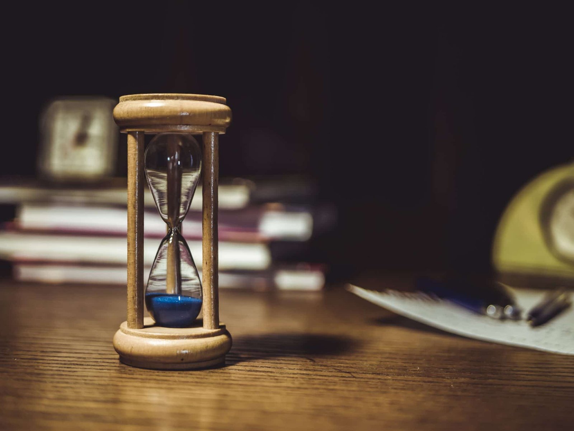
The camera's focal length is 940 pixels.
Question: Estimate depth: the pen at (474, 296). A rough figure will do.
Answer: 49 centimeters

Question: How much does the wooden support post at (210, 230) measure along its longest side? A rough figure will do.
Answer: 8 centimeters

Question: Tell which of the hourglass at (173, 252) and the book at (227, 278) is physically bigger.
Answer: The book

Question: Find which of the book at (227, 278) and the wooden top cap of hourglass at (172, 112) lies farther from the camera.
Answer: The book

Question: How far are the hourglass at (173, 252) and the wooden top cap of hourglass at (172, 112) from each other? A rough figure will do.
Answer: 6 centimeters

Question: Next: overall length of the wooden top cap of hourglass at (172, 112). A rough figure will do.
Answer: 5 centimeters

